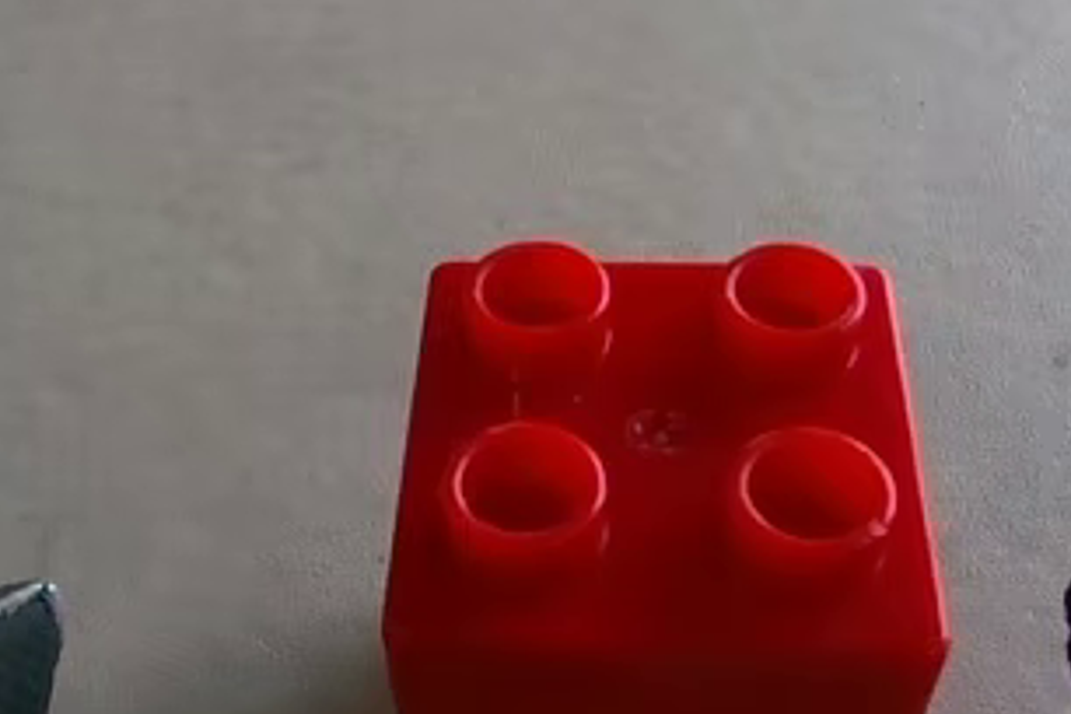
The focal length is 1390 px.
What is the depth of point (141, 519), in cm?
12.9
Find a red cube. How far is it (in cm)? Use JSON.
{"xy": [666, 572], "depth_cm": 8.1}
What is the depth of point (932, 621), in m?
0.076
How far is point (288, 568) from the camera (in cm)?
12.4
